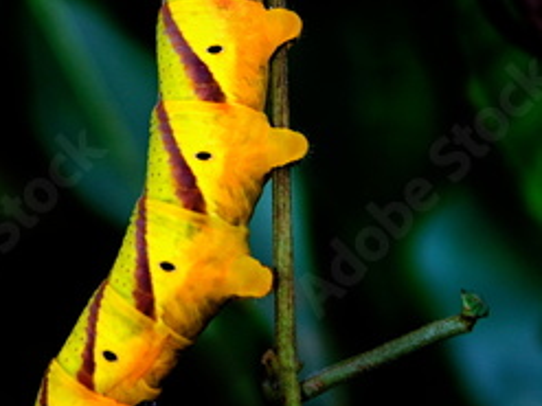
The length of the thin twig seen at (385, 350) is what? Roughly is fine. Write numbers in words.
one inch

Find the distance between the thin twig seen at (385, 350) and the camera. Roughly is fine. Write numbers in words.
seven inches

